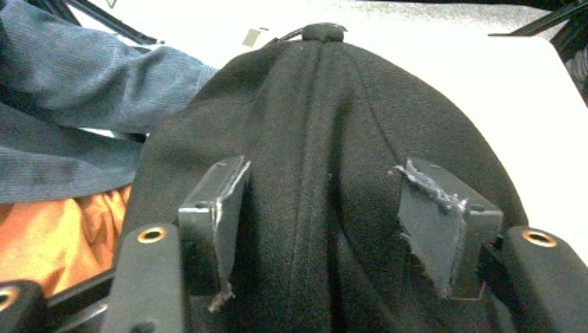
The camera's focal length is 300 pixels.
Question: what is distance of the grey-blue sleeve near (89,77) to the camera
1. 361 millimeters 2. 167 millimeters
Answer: 1

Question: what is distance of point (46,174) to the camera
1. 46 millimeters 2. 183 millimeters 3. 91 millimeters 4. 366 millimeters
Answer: 4

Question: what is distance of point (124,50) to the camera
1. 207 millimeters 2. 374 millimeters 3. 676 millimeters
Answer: 2

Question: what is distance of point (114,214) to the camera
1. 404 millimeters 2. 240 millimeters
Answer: 1

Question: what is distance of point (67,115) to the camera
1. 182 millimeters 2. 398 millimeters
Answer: 2

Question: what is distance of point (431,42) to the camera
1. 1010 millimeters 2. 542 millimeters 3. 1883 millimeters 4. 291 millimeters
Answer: 2

